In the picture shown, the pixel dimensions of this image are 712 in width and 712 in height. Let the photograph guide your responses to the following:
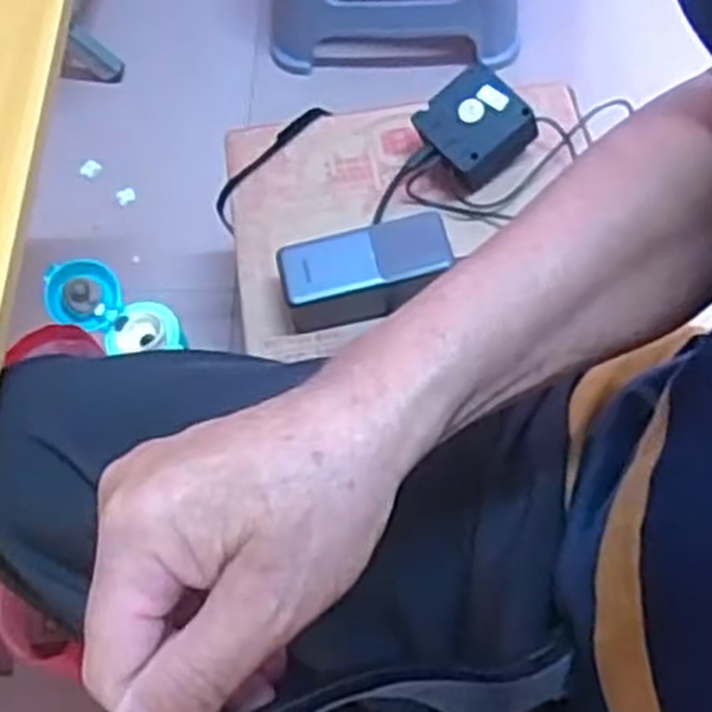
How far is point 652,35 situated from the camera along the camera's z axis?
127.4 cm

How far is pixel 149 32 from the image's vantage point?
1.14m

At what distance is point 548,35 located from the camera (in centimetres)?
126.2

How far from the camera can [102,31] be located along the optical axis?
3.665 ft

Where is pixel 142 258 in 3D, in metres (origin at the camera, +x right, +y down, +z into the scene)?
(-0.238, -0.111, 1.046)

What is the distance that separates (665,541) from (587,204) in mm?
121

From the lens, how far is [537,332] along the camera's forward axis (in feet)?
1.11

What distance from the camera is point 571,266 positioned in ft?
1.12

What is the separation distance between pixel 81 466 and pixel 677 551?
0.28m

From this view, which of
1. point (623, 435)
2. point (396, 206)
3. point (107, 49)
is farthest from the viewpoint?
point (107, 49)

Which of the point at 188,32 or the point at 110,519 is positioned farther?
the point at 188,32

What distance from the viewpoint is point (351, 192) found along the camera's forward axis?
803 mm

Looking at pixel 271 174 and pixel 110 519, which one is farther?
pixel 271 174

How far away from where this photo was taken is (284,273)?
728 mm

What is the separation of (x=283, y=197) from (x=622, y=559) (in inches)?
20.38

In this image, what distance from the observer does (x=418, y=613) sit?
448 millimetres

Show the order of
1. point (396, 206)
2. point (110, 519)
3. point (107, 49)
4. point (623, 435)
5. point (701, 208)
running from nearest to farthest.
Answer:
point (110, 519) → point (701, 208) → point (623, 435) → point (396, 206) → point (107, 49)

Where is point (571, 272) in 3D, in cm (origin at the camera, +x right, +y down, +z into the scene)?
(7.6, -3.1, 34.3)

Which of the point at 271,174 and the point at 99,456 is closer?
the point at 99,456

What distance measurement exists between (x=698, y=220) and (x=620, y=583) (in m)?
0.14

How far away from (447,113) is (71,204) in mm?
504

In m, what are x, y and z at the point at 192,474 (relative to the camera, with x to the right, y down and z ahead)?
(-0.049, 0.034, 0.290)

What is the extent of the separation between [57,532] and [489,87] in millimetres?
480
